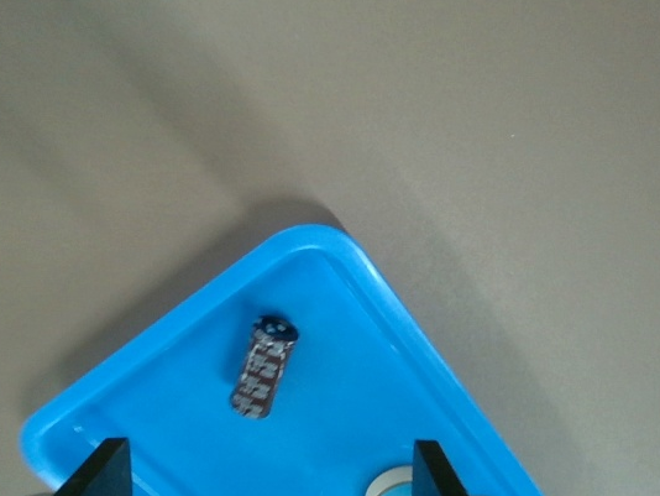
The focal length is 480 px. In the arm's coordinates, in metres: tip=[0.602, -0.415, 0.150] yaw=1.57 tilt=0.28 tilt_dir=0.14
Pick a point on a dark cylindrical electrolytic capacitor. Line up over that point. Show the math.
Dark cylindrical electrolytic capacitor: at (275, 335)
Spot straight below the gripper: (275, 298)
Error right in the image ≈ 0.000 m
Error up in the image ≈ -0.014 m
Image right, in the arm's axes = (cos(yaw), sin(yaw)) = (cos(1.57), sin(1.57)) = (0.001, 1.000)
Image up, in the arm's axes = (-sin(yaw), cos(yaw)) = (-1.000, 0.001)
Move = error right × image right + error up × image up = 0.000 × (0.001, 1.000) + (-0.014) × (-1.000, 0.001) = (0.014, 0.000) m
New position = tip + move = (0.602, -0.415) + (0.014, 0.000) = (0.616, -0.415) m
Length of the move = √(0.014² + 0.000²) = 0.014 m
Lined up already (within 0.02 m)? 0.014 < 0.02, so yes
